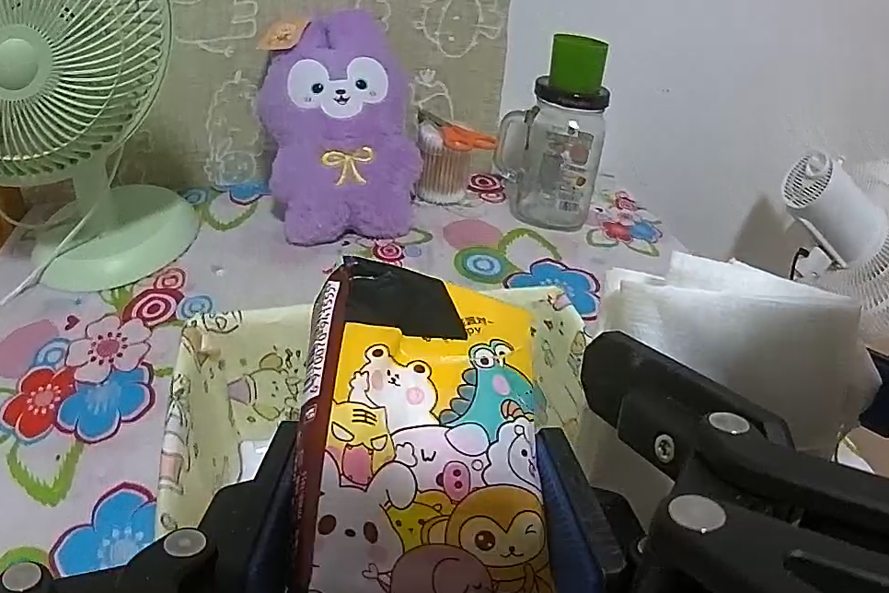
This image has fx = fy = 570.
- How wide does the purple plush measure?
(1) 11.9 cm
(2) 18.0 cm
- 1
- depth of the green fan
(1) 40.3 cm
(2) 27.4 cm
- 2
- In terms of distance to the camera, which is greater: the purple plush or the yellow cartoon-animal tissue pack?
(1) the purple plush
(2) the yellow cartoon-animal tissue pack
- 1
